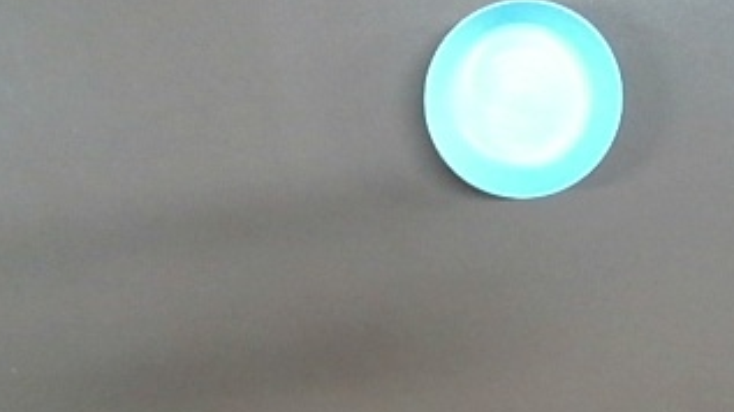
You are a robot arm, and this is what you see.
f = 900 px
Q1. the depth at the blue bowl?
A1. 58.5cm

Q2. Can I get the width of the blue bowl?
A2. 12.7cm

